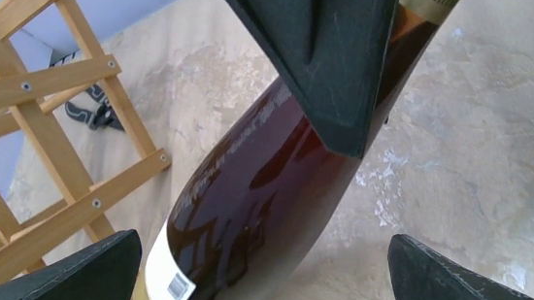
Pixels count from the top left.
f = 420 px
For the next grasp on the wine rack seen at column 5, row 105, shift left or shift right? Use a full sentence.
To center on the wine rack, the arm must translate left.
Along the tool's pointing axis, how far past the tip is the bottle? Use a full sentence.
Depth-wise, along the approach, the bottle lies in front of the fingers by 3.7 cm.
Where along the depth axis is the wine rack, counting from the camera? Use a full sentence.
The distance from the camera to the wine rack comes out to 30.3 cm.
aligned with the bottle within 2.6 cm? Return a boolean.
true
